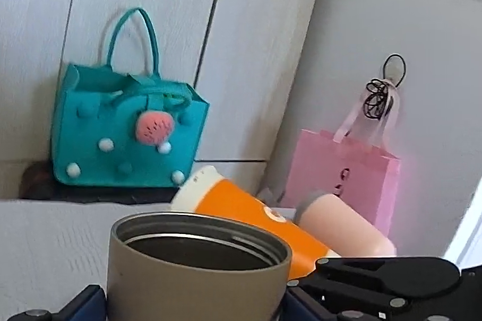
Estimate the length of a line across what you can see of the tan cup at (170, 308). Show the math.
Actual size ≈ 5.8 cm
Edges: (108, 306), (277, 314)
Size in pixels = √((277 - 108)² + (314 - 306)²) = 169 px
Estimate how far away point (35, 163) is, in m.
0.834
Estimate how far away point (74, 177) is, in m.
0.732
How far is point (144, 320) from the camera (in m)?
0.122
